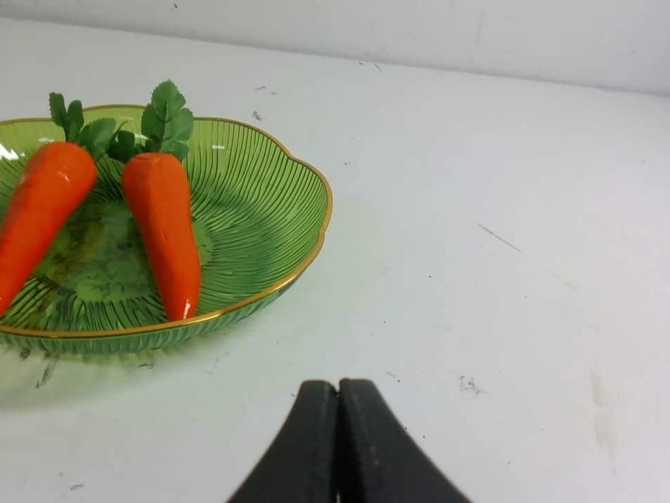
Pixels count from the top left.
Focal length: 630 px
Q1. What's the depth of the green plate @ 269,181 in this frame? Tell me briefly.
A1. The z-distance from the camera to the green plate @ 269,181 is 43.1 centimetres.

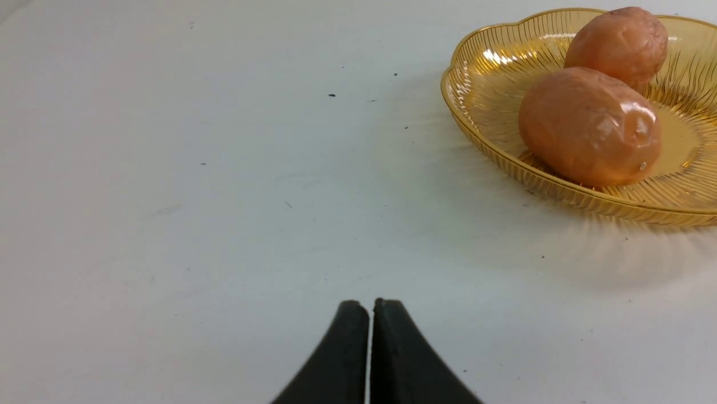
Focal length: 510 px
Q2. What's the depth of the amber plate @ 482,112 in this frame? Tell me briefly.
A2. The z-distance from the camera to the amber plate @ 482,112 is 38.2 centimetres.

